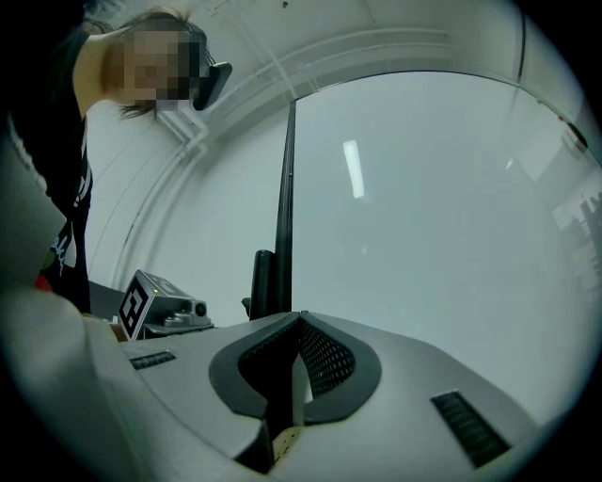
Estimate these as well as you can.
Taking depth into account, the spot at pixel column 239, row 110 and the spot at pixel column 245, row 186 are 54 inches apart.
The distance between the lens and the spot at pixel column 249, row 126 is 64 inches.
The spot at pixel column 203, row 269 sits 29 inches from the camera.
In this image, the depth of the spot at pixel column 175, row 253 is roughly 40 inches.
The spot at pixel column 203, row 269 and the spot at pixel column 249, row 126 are 77 inches apart.
